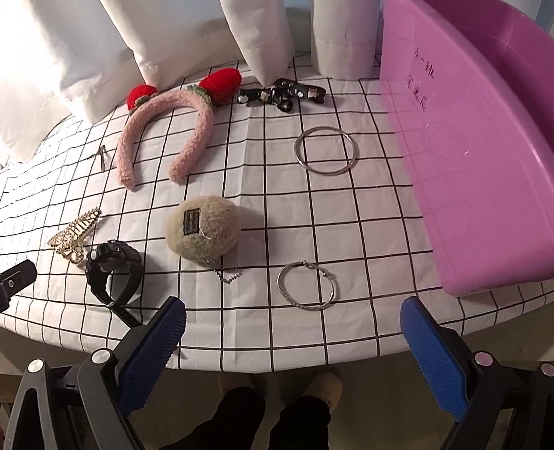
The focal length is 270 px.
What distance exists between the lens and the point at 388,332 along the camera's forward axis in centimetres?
20.8

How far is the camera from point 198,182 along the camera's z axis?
29.4 cm

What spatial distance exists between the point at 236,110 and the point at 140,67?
180 mm

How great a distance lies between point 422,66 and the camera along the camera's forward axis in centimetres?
16.3

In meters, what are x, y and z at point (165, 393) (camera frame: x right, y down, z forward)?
(-0.445, 0.643, 0.827)

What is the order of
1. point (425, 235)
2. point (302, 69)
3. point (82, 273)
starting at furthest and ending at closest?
point (302, 69) → point (82, 273) → point (425, 235)

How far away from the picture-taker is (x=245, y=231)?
26.2 centimetres

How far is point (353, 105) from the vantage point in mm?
317

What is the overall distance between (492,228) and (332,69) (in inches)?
11.98

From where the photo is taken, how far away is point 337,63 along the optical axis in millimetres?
312

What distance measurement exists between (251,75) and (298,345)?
1.190 feet

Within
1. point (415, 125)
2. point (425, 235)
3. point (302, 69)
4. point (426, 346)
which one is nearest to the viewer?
point (426, 346)

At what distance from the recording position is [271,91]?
313 mm

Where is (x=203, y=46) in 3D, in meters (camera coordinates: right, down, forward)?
(-0.121, -0.282, 0.349)

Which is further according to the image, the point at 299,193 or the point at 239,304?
the point at 299,193

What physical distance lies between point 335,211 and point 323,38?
0.745 ft

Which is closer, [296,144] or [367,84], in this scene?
[296,144]

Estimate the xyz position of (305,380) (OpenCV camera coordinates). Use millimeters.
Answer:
(92, 537, 816)

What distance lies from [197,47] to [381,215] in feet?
1.20

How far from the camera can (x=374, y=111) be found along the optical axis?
31.0 cm

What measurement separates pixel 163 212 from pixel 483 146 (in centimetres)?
29.8

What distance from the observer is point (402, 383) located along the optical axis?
774 millimetres

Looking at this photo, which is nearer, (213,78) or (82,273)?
(82,273)
